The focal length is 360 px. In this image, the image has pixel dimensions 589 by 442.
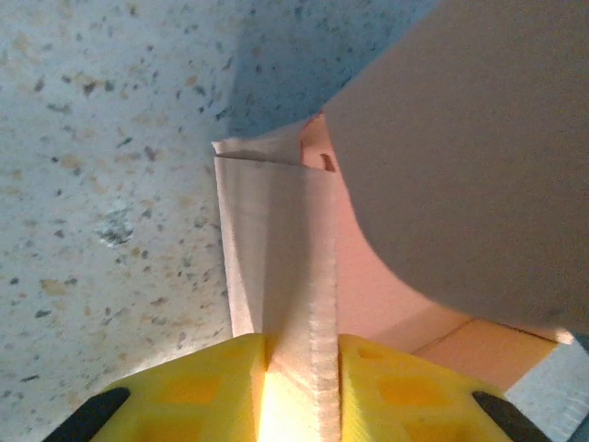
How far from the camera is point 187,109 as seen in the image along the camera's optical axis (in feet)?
0.30

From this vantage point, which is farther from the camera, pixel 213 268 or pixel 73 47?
pixel 213 268

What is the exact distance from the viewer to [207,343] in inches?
4.18

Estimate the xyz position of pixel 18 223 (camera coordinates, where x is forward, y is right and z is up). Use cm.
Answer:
(7.5, -5.8, -0.1)

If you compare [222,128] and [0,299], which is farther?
[222,128]

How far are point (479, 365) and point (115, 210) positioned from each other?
0.556 ft

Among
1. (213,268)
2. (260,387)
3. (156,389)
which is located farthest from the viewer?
(213,268)

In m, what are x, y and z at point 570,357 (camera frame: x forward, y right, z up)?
(0.335, 0.261, -0.130)

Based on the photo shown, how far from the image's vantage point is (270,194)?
80mm

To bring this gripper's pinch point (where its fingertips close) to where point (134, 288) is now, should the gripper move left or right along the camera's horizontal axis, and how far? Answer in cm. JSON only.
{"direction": "left", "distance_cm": 4.2}

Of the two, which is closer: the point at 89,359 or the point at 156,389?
the point at 156,389

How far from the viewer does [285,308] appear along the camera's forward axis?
0.268 ft

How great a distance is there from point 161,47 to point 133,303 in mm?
64

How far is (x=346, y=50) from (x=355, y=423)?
11.0cm

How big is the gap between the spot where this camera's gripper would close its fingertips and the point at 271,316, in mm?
14

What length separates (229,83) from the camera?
98mm

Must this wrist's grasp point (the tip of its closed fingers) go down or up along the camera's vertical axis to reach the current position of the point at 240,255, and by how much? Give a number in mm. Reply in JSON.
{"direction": "up", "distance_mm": 25}

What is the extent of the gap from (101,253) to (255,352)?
44mm

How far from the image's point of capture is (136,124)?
8.6 centimetres

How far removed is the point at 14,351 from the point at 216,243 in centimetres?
5.2

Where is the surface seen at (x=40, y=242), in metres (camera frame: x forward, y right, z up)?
(0.078, -0.056, -0.005)

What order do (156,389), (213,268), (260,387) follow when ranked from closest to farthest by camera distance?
(156,389), (260,387), (213,268)

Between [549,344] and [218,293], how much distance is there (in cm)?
17.1

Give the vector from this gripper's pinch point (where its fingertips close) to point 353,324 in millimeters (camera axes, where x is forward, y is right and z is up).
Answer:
(43, 21, -5)

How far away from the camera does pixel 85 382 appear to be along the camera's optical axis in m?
0.09

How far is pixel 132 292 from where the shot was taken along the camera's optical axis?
9.1 cm

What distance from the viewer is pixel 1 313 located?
0.249 ft
